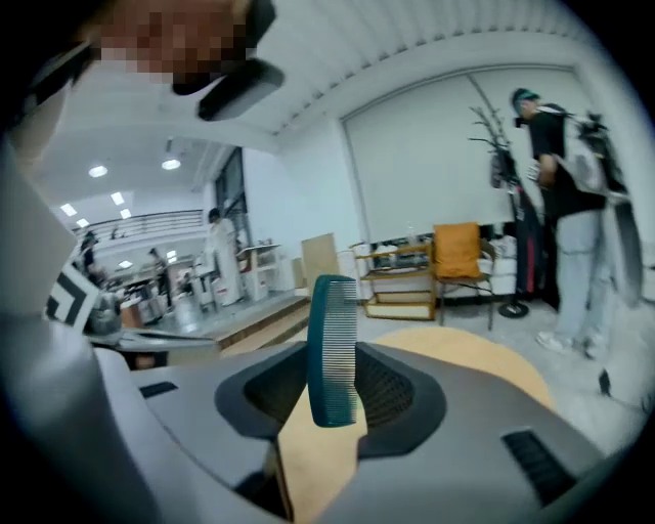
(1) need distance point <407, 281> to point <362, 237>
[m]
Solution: approx. 0.71 m
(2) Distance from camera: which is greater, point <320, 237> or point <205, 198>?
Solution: point <205, 198>
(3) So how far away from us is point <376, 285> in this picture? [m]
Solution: approx. 1.77 m
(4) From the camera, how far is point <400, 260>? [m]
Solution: approx. 1.77 m
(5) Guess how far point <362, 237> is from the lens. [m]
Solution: approx. 1.79 m
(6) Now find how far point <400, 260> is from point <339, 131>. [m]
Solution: approx. 1.85 m
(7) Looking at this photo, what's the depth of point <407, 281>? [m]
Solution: approx. 1.56 m
